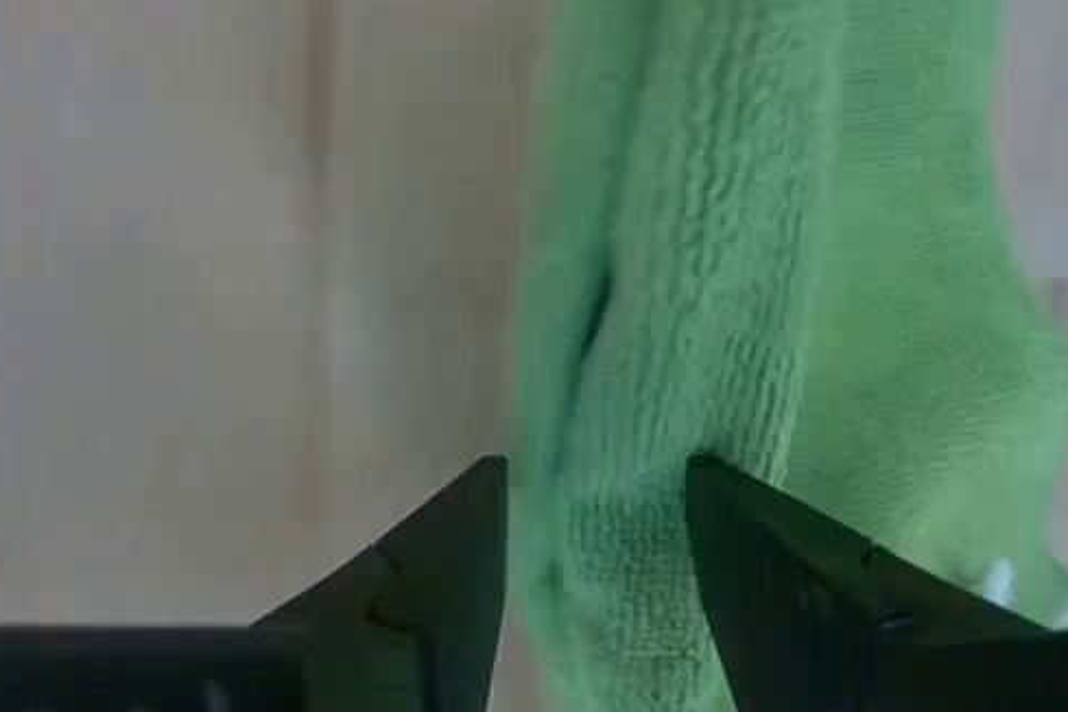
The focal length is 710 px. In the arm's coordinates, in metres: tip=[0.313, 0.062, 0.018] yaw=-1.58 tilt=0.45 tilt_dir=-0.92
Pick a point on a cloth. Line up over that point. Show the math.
Cloth: at (706, 378)
Going straight down, the gripper lands at: (601, 480)
Gap right in the picture ≈ 0.011 m
Gap up in the picture ≈ 0.017 m
Picture right, in the arm's axes = (cos(yaw), sin(yaw)) = (cos(-1.58), sin(-1.58)) = (-0.009, -1.000)
Picture up, in the arm's axes = (-sin(yaw), cos(yaw)) = (1.000, -0.009)
Move = gap right × picture right + gap up × picture up = 0.011 × (-0.009, -1.000) + 0.017 × (1.000, -0.009) = (0.017, -0.011) m
Goal = tip + move = (0.313, 0.062) + (0.017, -0.011) = (0.330, 0.051) m
Distance to move = √(0.017² + (-0.011)²) = 0.02025 m
Lined up already (within 0.02 m)? 0.02025 ≥ 0.02, so no
